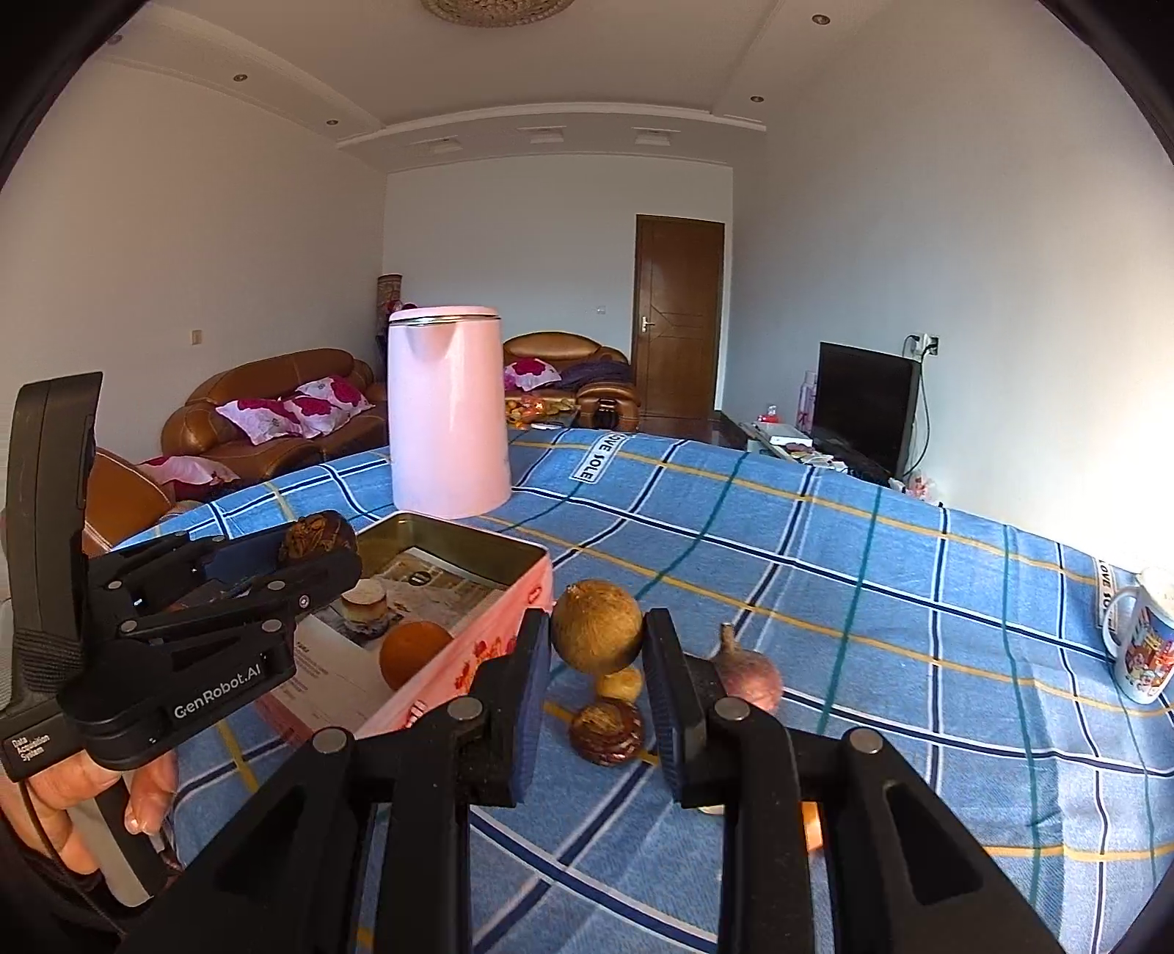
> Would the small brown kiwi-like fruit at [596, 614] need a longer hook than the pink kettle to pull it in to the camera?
No.
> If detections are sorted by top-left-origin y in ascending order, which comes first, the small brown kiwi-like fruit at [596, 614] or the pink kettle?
The pink kettle.
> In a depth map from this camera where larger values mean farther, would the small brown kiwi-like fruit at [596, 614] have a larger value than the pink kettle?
No.
